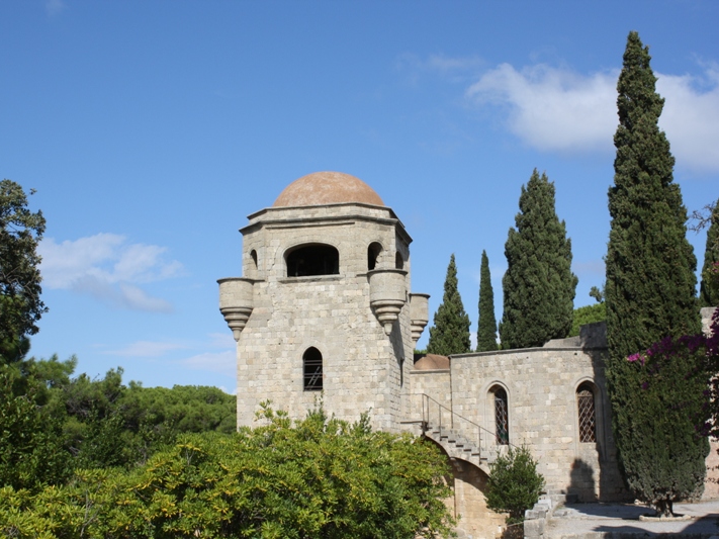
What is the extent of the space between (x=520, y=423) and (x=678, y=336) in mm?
6018

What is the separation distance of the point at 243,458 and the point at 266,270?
11.5 m

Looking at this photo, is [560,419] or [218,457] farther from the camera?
[560,419]

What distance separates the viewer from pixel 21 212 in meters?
27.0

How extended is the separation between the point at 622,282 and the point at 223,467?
40.6 ft

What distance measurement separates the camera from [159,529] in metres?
12.9

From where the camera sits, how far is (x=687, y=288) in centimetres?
2104

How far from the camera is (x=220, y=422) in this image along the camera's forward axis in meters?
37.9

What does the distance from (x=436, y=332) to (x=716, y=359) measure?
89.3 feet

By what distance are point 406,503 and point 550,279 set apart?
17.3 m

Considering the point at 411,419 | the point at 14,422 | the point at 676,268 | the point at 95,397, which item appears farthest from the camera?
the point at 95,397

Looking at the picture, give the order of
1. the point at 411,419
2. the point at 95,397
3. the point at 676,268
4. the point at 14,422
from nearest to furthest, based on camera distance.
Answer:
the point at 14,422
the point at 676,268
the point at 411,419
the point at 95,397

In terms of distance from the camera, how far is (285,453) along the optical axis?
15.3 meters

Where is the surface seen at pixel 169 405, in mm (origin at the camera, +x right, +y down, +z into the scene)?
(-8016, 5714, 36404)

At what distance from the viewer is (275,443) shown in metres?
16.1

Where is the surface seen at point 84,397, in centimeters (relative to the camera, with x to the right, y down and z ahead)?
(-1014, 473, 3178)

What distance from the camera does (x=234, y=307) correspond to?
80.3 ft

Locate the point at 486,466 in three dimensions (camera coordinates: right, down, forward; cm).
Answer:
(357, 552, 2428)

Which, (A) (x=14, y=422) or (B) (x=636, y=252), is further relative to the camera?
(B) (x=636, y=252)

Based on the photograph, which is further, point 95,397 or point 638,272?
point 95,397

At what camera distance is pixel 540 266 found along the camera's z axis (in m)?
33.7

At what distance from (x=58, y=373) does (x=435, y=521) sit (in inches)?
725

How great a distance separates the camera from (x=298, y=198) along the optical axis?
25761 millimetres
